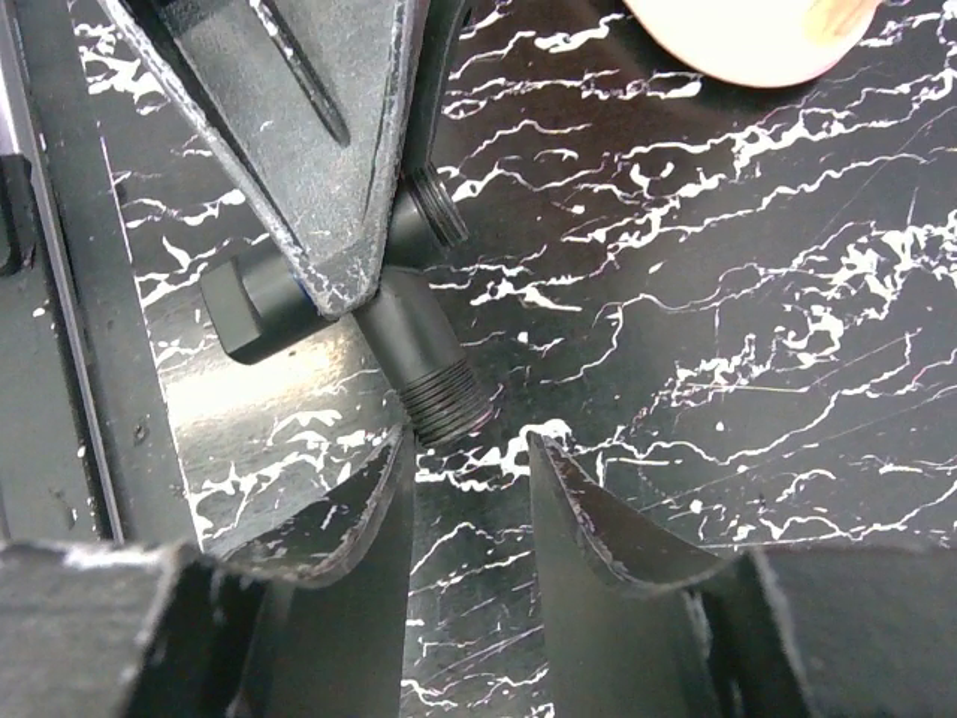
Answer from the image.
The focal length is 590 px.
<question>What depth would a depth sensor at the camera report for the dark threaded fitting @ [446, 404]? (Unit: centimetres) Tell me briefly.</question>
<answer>The distance between the lens and the dark threaded fitting @ [446, 404] is 13.8 centimetres.</answer>
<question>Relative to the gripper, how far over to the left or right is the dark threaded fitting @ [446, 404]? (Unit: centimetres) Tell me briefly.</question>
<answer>Taken left-right from the claw, the dark threaded fitting @ [446, 404] is located 0.7 centimetres left.</answer>
